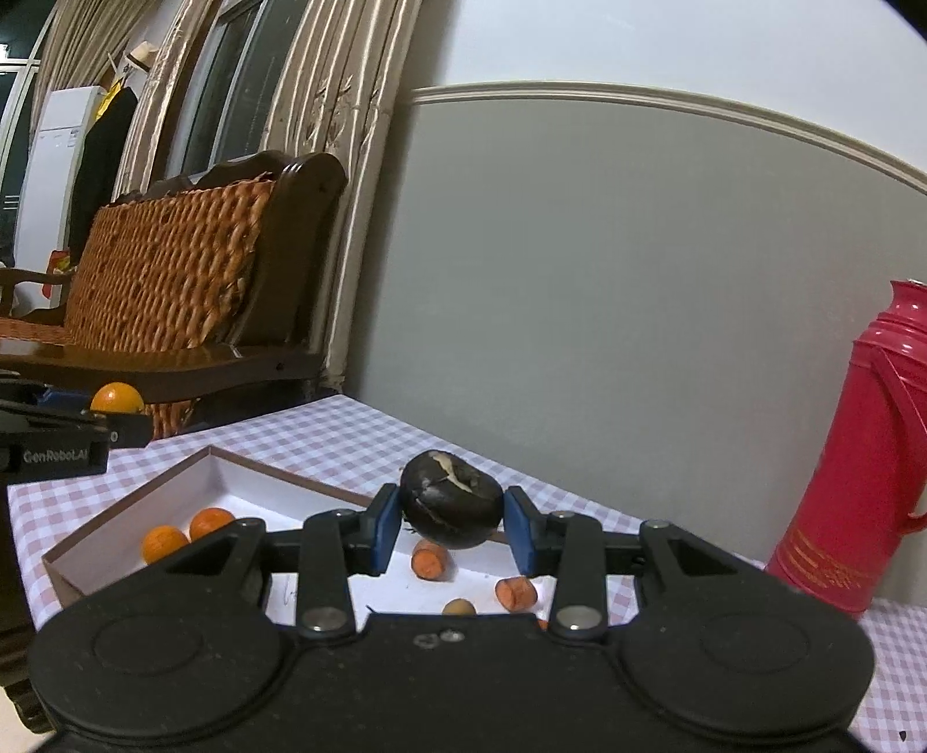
- Check whether the dark brown chestnut-like fruit at (x=449, y=500) measures more than 2 cm from side to side.
[A] No [B] Yes
- [B]
- I'd like to know which is nearer the camera: the lumpy orange-brown fruit at (x=117, y=395) or the dark brown chestnut-like fruit at (x=449, y=500).
[A] the dark brown chestnut-like fruit [B] the lumpy orange-brown fruit
- [A]
